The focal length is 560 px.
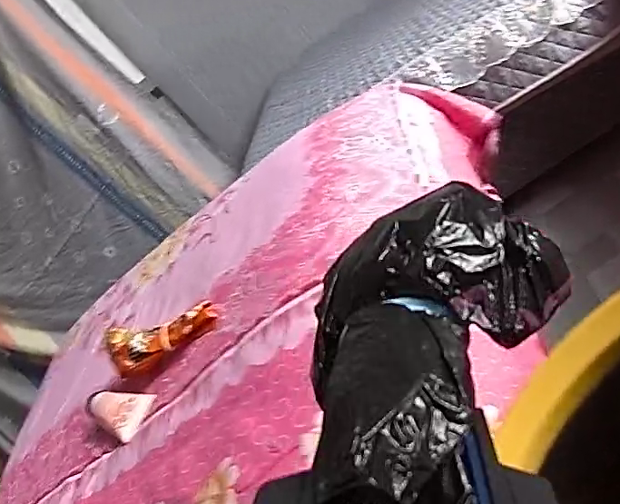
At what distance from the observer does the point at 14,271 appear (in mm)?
1813

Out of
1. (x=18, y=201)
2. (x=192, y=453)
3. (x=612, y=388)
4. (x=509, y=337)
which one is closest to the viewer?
(x=509, y=337)

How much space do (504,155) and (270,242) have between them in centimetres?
80.2

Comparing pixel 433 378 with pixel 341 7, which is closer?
pixel 433 378

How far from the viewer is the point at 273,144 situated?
1306 mm

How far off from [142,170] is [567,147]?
3.909 feet

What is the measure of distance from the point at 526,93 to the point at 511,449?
37.59 inches

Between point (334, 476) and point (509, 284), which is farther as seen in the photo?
point (509, 284)

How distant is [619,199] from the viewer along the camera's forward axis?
3.368ft

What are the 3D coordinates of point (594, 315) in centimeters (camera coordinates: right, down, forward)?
(13.8, 3.0, 24.6)

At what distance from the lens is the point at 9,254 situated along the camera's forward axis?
5.837 ft

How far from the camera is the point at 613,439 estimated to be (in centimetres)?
24.8

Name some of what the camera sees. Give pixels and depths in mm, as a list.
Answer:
- small pink tube (124, 410): 503 mm
- crumpled black bag (410, 432): 90 mm
- orange wrapper (156, 341): 517 mm

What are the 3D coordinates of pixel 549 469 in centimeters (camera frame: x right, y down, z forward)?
(11.2, 10.4, 23.4)

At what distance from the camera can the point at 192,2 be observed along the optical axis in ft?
6.158

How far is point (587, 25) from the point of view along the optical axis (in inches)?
37.01

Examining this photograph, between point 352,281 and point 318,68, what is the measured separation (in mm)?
1619

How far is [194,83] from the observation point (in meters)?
2.034
